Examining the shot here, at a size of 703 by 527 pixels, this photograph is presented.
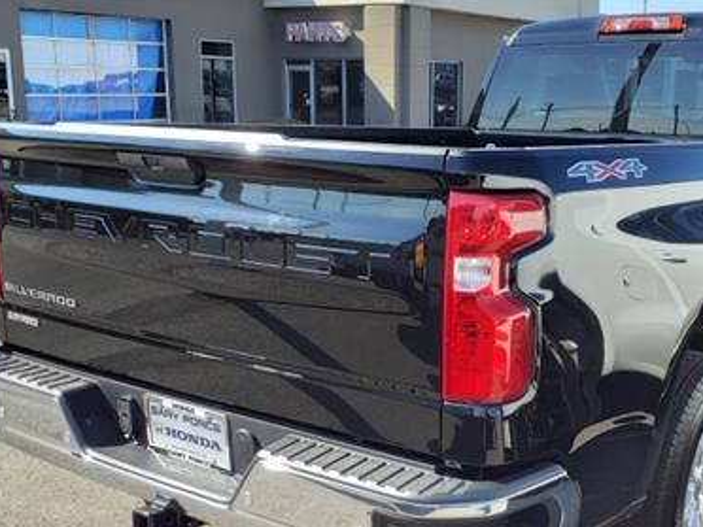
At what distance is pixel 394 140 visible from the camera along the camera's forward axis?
3999mm

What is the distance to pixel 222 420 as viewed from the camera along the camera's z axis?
10.0 feet

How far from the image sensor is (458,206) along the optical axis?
2.49 m

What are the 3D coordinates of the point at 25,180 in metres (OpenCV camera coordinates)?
(-1.12, -0.28, 3.69)

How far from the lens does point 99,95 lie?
2732 centimetres

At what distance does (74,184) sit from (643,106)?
284cm

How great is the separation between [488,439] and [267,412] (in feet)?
2.42

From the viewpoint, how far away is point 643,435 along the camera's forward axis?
299cm

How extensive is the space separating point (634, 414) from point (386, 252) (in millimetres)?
923

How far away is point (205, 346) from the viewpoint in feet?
10.3

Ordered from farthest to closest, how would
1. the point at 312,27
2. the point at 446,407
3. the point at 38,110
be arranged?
the point at 312,27 → the point at 38,110 → the point at 446,407

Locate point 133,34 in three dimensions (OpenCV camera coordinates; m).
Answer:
(-5.68, -5.97, 27.89)

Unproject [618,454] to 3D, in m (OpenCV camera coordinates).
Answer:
(0.77, 0.55, 2.91)

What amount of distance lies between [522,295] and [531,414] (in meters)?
0.31

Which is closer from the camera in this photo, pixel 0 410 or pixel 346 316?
pixel 346 316

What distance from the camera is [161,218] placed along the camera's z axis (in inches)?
124

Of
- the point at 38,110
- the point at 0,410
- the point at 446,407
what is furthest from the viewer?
the point at 38,110

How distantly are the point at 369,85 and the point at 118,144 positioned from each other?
28577 millimetres

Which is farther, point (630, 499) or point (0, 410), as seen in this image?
point (0, 410)

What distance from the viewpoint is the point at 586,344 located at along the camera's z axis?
2709mm

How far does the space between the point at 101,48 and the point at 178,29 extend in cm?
243

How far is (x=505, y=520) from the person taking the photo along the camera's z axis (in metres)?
2.55

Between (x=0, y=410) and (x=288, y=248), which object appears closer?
(x=288, y=248)
